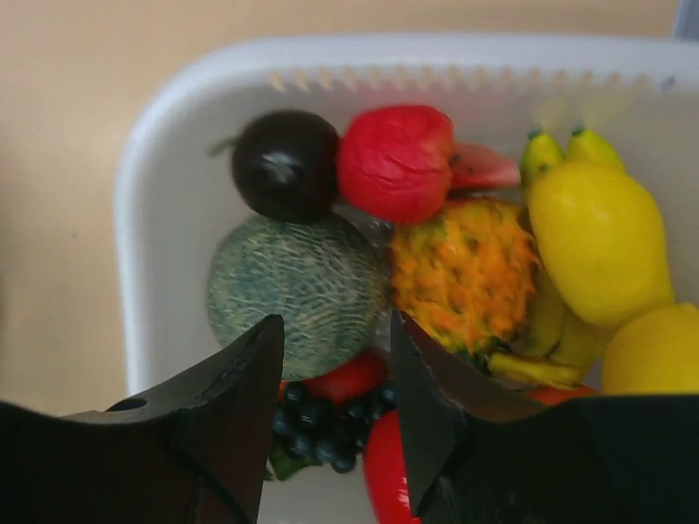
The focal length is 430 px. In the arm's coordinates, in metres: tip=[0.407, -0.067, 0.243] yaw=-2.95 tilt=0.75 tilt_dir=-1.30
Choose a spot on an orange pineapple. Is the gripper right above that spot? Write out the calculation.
Orange pineapple: pixel (462, 264)
Going straight down, the gripper lands at: (357, 275)
Gap right in the picture ≈ 0.061 m
Gap up in the picture ≈ 0.005 m
Picture right, in the arm's axes = (cos(yaw), sin(yaw)) = (cos(-2.95), sin(-2.95)) = (-0.982, -0.190)
Picture up, in the arm's axes = (-sin(yaw), cos(yaw)) = (0.190, -0.982)
Move = gap right × picture right + gap up × picture up = 0.061 × (-0.982, -0.190) + 0.005 × (0.190, -0.982) = (-0.059, -0.017) m
Goal = tip + move = (0.407, -0.067) + (-0.059, -0.017) = (0.348, -0.084) m
Distance to move = √((-0.059)² + (-0.017)²) = 0.061 m
Lined up (within 0.02 m)? 0.061 ≥ 0.02, so no
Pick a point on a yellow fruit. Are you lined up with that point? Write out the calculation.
Yellow fruit: pixel (595, 221)
Going straight down, the gripper lands at: (357, 275)
Gap right in the picture ≈ 0.131 m
Gap up in the picture ≈ 0.031 m
Picture right, in the arm's axes = (cos(yaw), sin(yaw)) = (cos(-2.95), sin(-2.95)) = (-0.982, -0.190)
Picture up, in the arm's axes = (-sin(yaw), cos(yaw)) = (0.190, -0.982)
Move = gap right × picture right + gap up × picture up = 0.131 × (-0.982, -0.190) + 0.031 × (0.190, -0.982) = (-0.123, -0.055) m
Goal = tip + move = (0.407, -0.067) + (-0.123, -0.055) = (0.284, -0.122) m
Distance to move = √((-0.123)² + (-0.055)²) = 0.135 m
Lined up (within 0.02 m)? 0.135 ≥ 0.02, so no
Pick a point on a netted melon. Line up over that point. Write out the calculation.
Netted melon: pixel (311, 273)
Going straight down, the gripper lands at: (357, 275)
Gap right in the picture ≈ -0.025 m
Gap up in the picture ≈ 0.003 m
Picture right, in the arm's axes = (cos(yaw), sin(yaw)) = (cos(-2.95), sin(-2.95)) = (-0.982, -0.190)
Picture up, in the arm's axes = (-sin(yaw), cos(yaw)) = (0.190, -0.982)
Move = gap right × picture right + gap up × picture up = -0.025 × (-0.982, -0.190) + 0.003 × (0.190, -0.982) = (0.025, 0.002) m
Goal = tip + move = (0.407, -0.067) + (0.025, 0.002) = (0.432, -0.065) m
Distance to move = √(0.025² + 0.002²) = 0.025 m
Lined up already (within 0.02 m)? 0.025 ≥ 0.02, so no
